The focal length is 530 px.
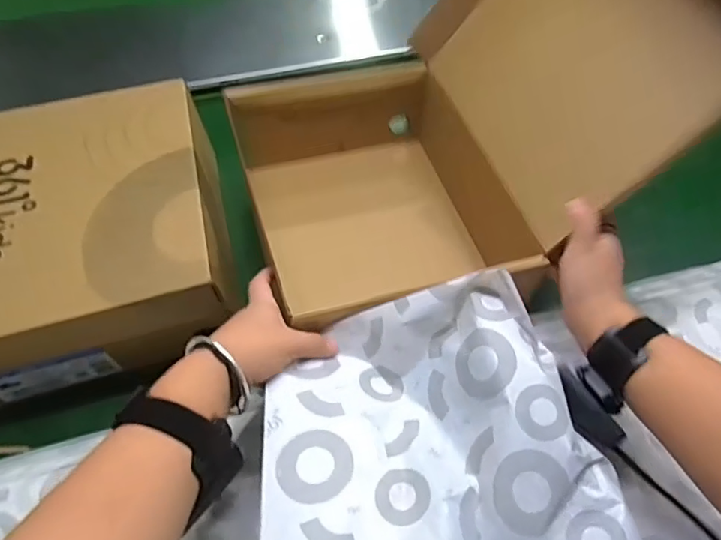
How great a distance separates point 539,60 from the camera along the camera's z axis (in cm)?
47.5

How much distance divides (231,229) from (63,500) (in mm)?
398

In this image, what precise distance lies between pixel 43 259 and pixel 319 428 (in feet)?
1.017

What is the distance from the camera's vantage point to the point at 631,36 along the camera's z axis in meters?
0.405

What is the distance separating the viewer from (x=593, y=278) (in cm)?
38.6

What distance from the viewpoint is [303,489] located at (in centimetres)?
34.5

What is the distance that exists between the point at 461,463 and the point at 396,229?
0.306 metres

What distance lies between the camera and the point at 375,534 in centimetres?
32.7

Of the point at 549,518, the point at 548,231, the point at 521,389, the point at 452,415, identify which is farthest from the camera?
the point at 548,231

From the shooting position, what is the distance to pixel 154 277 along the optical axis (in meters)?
0.494

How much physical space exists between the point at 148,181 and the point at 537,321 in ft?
1.353

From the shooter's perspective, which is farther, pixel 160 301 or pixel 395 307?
pixel 160 301

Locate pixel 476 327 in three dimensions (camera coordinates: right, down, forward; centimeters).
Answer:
(8.5, 4.1, 37.6)

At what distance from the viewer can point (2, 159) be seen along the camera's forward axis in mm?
574

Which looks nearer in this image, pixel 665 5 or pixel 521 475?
pixel 521 475

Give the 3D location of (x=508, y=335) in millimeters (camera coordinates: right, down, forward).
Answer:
(106, 46, 367)

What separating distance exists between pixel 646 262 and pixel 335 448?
0.643m

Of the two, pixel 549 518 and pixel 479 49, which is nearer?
pixel 549 518

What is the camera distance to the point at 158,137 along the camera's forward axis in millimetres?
585

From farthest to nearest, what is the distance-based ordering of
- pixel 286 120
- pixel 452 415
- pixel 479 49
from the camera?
pixel 286 120, pixel 479 49, pixel 452 415

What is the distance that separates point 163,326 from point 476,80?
379 millimetres

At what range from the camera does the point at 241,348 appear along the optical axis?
0.388 m

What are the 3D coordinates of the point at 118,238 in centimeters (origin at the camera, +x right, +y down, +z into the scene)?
(-21.8, -2.9, 52.4)
